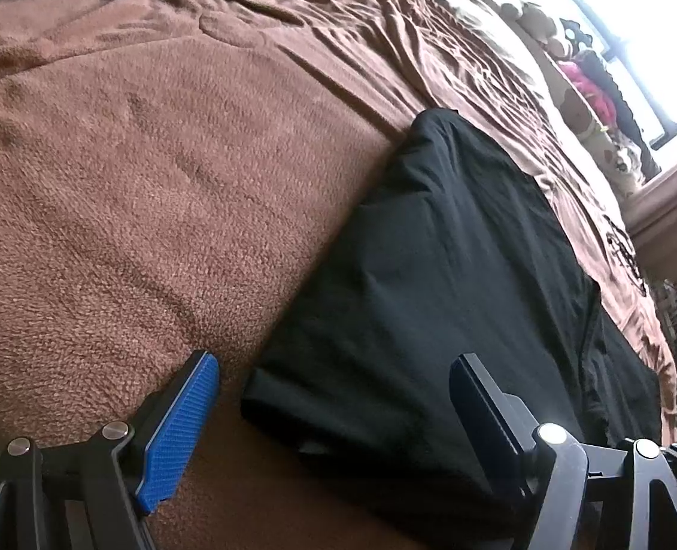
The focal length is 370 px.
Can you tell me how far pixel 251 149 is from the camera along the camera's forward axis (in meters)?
0.166

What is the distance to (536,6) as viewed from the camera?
42.59 inches

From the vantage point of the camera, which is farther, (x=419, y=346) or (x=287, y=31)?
(x=287, y=31)

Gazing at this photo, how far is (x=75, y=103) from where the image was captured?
0.364 ft

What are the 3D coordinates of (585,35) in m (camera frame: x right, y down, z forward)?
(1.460, -1.360, 1.429)

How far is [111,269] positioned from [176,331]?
2.8cm

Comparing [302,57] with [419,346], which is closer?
[419,346]

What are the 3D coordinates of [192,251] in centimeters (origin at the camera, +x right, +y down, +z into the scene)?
(-5.0, -0.8, 12.0)

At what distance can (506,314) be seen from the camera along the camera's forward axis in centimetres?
19.8

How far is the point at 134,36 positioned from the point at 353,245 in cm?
17.2

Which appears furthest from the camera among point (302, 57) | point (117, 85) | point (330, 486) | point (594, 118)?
point (594, 118)

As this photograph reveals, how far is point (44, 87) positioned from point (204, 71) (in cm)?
9.3

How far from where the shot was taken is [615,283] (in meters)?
0.544

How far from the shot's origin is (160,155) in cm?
13.1

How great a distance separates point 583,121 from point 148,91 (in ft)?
5.820

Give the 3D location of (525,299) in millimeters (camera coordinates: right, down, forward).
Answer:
(123, 17, 220)

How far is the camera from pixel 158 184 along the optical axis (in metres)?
0.124

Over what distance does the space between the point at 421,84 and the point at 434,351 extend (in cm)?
33.5

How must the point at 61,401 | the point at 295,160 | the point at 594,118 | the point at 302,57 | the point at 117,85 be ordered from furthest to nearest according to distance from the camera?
the point at 594,118 > the point at 302,57 > the point at 295,160 > the point at 117,85 > the point at 61,401

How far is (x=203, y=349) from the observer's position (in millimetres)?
102

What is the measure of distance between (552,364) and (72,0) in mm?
382

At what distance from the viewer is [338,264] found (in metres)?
0.143

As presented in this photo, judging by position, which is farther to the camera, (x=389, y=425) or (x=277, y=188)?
(x=277, y=188)
